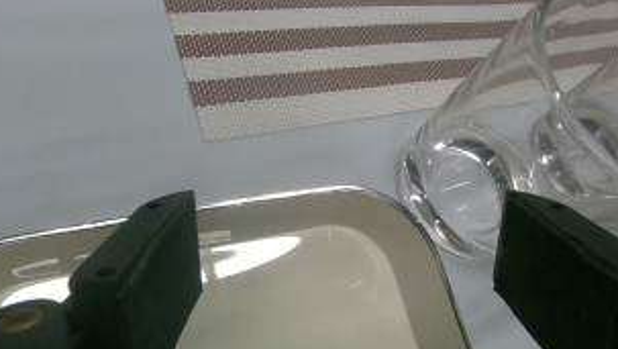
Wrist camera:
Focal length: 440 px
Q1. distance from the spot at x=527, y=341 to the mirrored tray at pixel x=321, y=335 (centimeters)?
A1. 9.0

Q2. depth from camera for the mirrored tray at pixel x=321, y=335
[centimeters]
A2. 14.9

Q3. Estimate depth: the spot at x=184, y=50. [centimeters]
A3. 17.9

